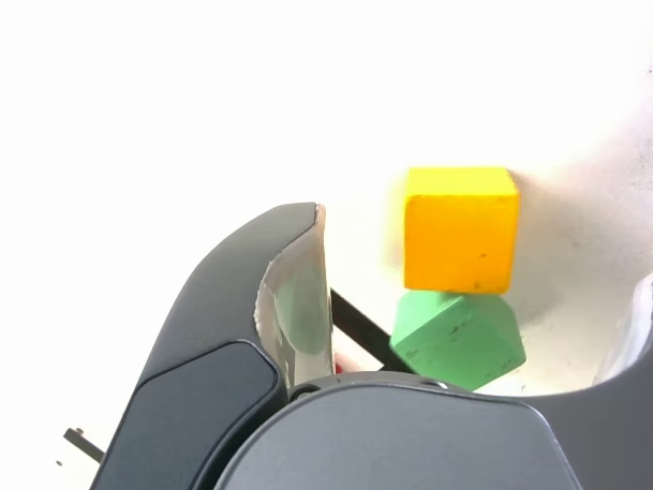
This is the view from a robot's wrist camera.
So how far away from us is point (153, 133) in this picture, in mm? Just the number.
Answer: 215
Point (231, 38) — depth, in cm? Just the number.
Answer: 19
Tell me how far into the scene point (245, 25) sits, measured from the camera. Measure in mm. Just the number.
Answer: 182
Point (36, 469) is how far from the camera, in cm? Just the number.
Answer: 39
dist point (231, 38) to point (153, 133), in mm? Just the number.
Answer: 65
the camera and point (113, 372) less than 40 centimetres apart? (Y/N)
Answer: Y
